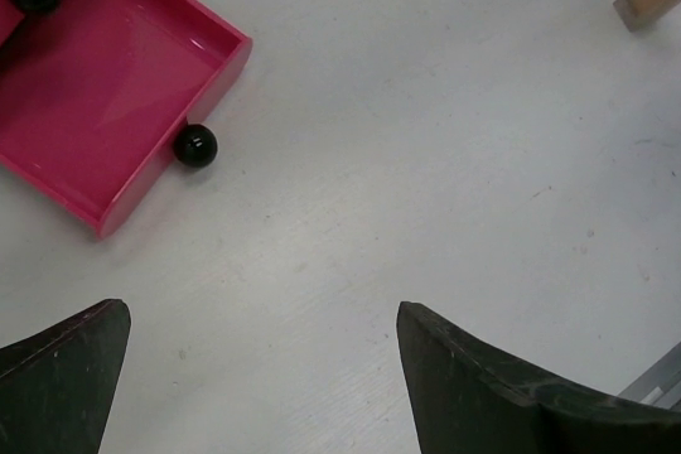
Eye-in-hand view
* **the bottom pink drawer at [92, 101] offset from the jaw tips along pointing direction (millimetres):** 229
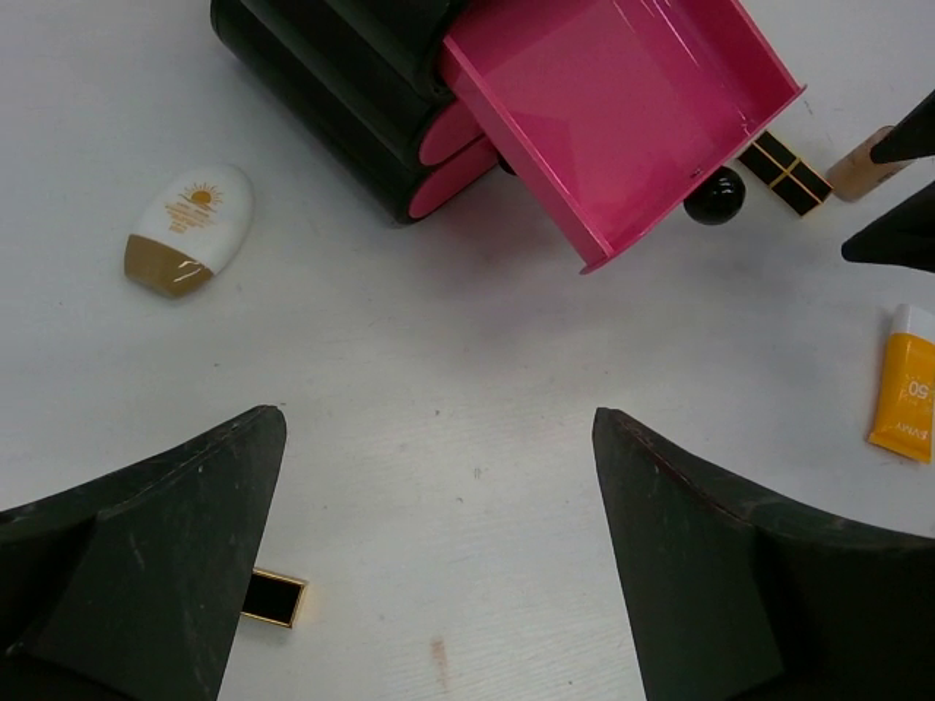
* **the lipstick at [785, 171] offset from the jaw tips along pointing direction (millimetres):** 321
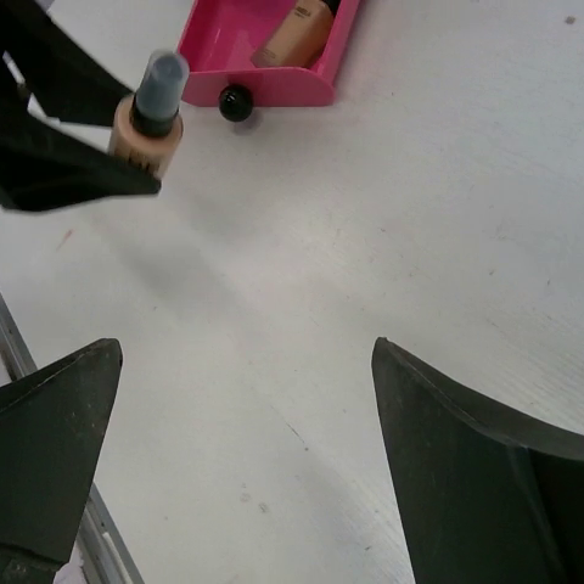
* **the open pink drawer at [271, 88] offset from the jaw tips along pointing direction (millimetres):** 299
